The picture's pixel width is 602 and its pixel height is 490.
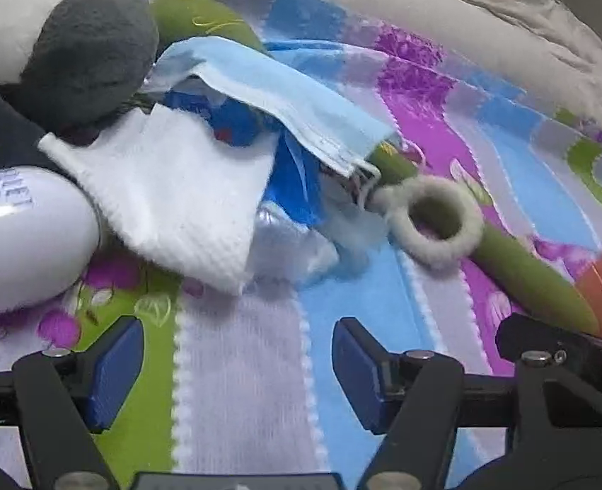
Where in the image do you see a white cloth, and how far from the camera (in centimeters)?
(184, 200), 23.8 centimeters

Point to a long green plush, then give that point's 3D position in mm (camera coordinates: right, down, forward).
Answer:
[524,264], at (146, 14, 324)

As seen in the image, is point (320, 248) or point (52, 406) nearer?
point (52, 406)

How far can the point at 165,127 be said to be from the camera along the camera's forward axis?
287mm

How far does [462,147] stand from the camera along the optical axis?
0.462m

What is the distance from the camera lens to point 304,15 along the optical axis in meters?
0.496

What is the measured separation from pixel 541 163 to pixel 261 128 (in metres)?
0.363

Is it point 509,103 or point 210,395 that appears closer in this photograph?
point 210,395

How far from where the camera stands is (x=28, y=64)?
21.8cm

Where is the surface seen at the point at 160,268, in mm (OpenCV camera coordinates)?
(-65, 11, 242)

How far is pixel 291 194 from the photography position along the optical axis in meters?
0.258

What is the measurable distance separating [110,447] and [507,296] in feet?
0.844

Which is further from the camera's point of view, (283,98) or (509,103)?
(509,103)

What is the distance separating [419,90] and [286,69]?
0.777ft

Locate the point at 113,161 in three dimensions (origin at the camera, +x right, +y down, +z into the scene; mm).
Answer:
(-96, -43, 258)

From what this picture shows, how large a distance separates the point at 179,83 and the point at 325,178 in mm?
107

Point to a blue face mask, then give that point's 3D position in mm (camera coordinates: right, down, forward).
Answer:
[284,101], at (-9, -78, 281)

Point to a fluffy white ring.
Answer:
(436, 221)

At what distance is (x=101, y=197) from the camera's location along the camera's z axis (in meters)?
0.220

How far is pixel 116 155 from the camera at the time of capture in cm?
26.6

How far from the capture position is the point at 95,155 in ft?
0.825
